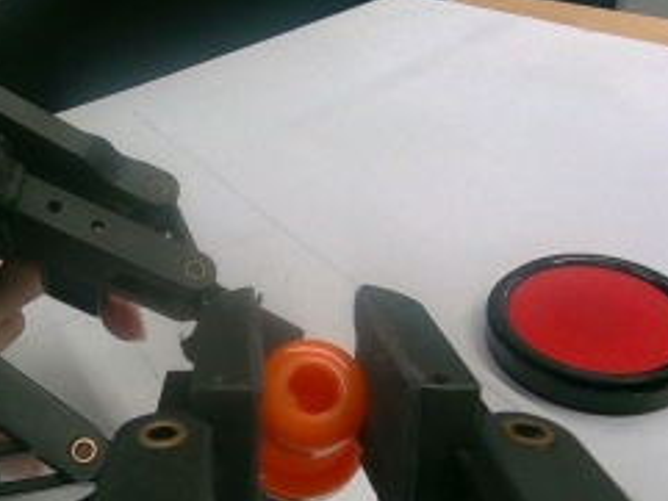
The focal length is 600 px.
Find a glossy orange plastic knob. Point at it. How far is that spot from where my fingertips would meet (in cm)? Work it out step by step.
Where the fingertips would meet: pixel (301, 338), depth ≈ 11.2 cm
Glossy orange plastic knob: pixel (314, 380), depth ≈ 9.5 cm
Ahead = object depth - fingertip depth = 9.5 - 11.2 = -1.7 cm
Right of the fingertips ≈ 0.1 cm
Down from the fingertips ≈ 0.6 cm
Distance = sqrt(ahead^2 + right^2 + down^2) = sqrt((-1.7)^2 + 0.1^2 + 0.6^2) = 1.8 cm
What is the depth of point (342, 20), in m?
0.516
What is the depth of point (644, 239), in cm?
25.0
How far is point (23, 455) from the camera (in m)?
0.116
